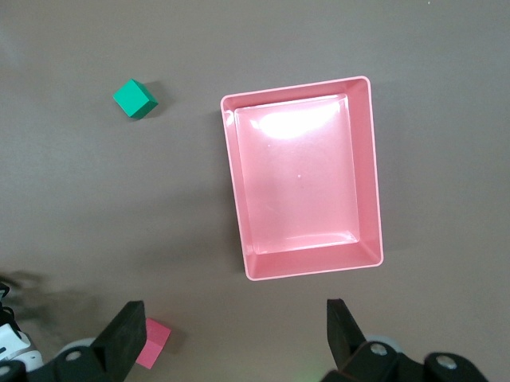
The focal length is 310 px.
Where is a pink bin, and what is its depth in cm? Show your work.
Location: (366, 167)
Endpoints: (294, 86), (320, 272)
Apparent size = √((320 - 294)² + (272 - 86)²) = 188 px
Actual size ≈ 32.5 cm
Distance from the camera = focal length · actual size / apparent size = 310 · 32.5 / 188 = 53.6 cm
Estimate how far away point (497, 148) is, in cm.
58.9
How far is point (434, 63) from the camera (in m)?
0.57
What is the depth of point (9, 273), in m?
0.67
